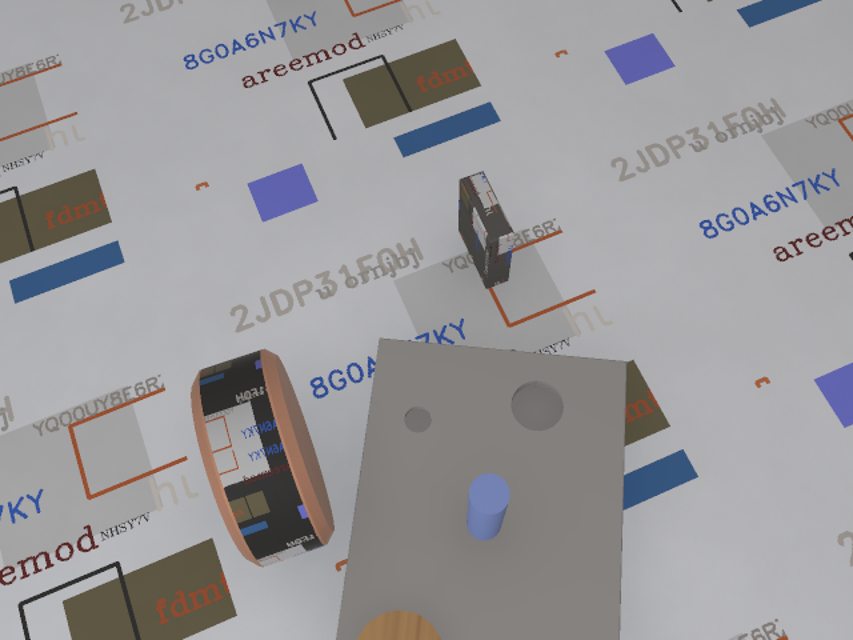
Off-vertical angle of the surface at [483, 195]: 90 degrees
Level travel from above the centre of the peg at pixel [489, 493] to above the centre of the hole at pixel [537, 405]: 6 centimetres
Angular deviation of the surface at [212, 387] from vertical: 59 degrees
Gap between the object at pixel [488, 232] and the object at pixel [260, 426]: 11 centimetres
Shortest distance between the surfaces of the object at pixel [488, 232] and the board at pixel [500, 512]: 4 centimetres
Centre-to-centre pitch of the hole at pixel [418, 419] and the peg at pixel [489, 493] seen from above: 5 centimetres
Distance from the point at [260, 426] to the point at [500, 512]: 9 centimetres
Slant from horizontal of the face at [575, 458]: 0 degrees
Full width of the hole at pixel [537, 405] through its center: 2 centimetres
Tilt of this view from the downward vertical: 23 degrees
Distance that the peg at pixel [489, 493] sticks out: 6 centimetres
